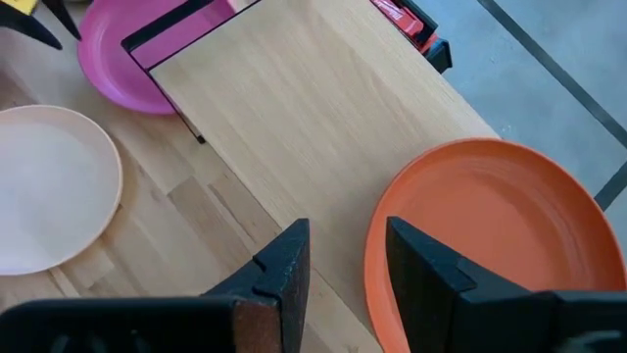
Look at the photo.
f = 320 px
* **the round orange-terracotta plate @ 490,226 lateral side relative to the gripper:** Right.
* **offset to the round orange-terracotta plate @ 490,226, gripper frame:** Right: 122 mm, down: 67 mm, forward: 122 mm.
